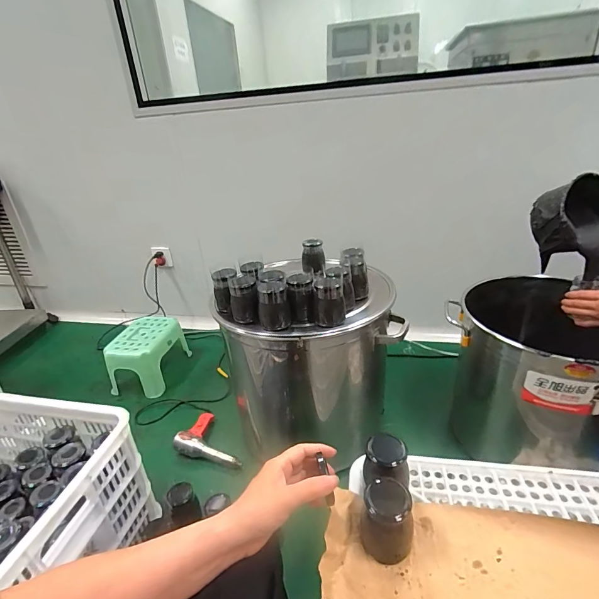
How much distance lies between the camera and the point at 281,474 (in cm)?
40.7

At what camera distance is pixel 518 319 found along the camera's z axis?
3.590 feet

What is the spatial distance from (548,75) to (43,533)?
168.1 centimetres

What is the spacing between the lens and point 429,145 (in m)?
1.335

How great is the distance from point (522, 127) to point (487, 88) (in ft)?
0.720

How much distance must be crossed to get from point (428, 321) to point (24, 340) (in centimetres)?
179.0

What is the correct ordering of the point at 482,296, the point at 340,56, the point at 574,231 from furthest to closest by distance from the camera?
the point at 340,56, the point at 482,296, the point at 574,231

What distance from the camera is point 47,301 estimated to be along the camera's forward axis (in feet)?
5.663

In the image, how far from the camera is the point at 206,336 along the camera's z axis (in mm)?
1579

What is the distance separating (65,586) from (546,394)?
2.714 feet

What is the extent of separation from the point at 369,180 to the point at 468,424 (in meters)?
0.972

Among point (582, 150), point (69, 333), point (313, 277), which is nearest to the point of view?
point (313, 277)

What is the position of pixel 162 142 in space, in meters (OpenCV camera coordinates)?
(-0.522, -0.596, 1.351)

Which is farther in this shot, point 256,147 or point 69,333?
point 69,333

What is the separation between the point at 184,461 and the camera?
1002 mm

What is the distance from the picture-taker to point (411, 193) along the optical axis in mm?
1486

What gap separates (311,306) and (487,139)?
1.019 meters

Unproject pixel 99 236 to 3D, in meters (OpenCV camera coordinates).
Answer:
(-0.918, -0.291, 1.637)

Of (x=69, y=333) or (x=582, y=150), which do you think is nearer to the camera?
(x=582, y=150)

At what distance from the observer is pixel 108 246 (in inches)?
64.39

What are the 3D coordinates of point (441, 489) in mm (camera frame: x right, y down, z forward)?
(220, 295, 551)

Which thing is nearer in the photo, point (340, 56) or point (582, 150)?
point (582, 150)

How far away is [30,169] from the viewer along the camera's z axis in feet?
5.047
